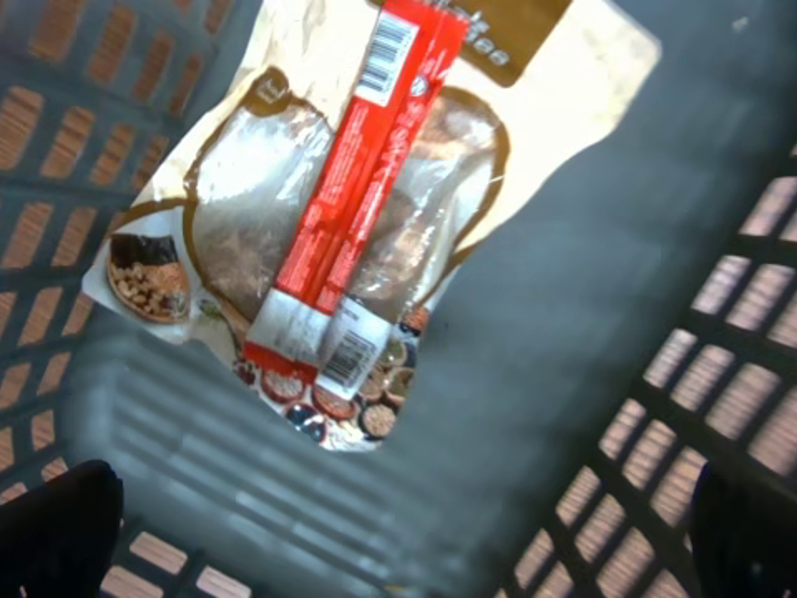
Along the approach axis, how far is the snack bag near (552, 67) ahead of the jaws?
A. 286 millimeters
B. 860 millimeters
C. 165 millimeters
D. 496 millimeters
C.

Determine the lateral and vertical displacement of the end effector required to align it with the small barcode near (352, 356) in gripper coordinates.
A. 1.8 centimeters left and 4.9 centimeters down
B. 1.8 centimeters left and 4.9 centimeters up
A.

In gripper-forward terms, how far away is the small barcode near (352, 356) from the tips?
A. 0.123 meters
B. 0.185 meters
A.

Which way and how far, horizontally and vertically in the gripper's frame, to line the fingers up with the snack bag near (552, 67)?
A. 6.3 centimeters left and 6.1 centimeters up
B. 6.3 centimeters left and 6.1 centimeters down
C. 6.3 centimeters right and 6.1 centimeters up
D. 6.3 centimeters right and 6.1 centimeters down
C.

